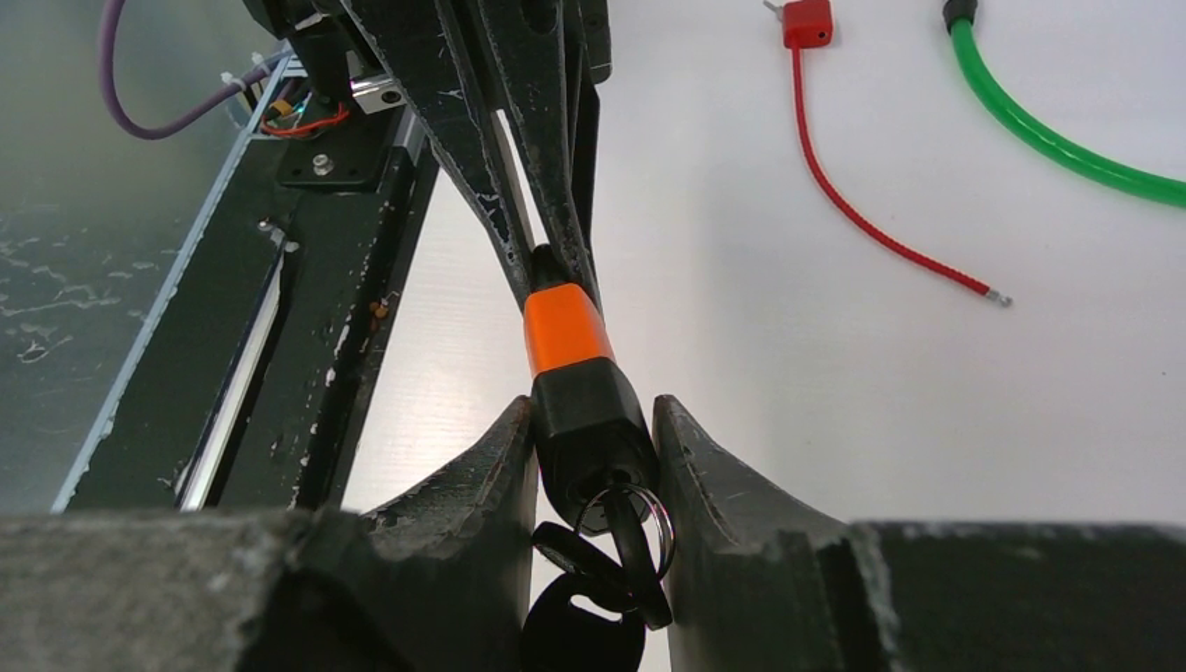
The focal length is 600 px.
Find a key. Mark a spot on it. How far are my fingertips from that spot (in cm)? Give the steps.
Where the fingertips would meet: at (595, 409), depth ≈ 14.9 cm
Key: at (569, 643), depth ≈ 10.6 cm
Ahead = object depth - fingertip depth = 10.6 - 14.9 = -4.3 cm
Right of the fingertips ≈ -0.4 cm
Down from the fingertips ≈ 3.6 cm
Straight-line distance = √(ahead² + right² + down²) = √((-4.3)² + (-0.4)² + 3.6²) = 5.6 cm
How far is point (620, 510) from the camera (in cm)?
11.1
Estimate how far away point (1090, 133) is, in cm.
37.9
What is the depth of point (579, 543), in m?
0.11
